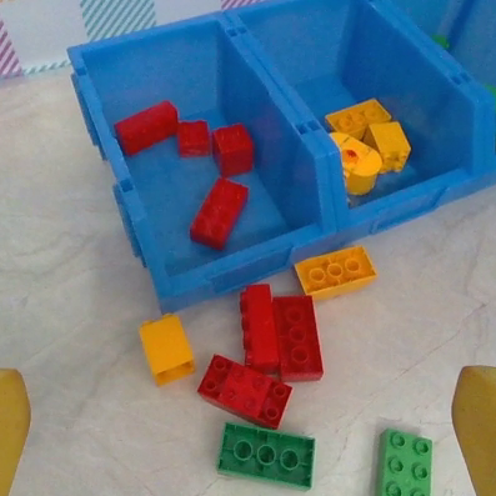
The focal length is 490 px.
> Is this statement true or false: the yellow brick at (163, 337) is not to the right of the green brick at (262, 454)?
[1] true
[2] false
1
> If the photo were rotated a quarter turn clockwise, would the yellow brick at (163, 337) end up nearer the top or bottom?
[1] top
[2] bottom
1
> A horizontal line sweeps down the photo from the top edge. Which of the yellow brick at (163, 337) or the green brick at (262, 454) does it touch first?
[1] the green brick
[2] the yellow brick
2
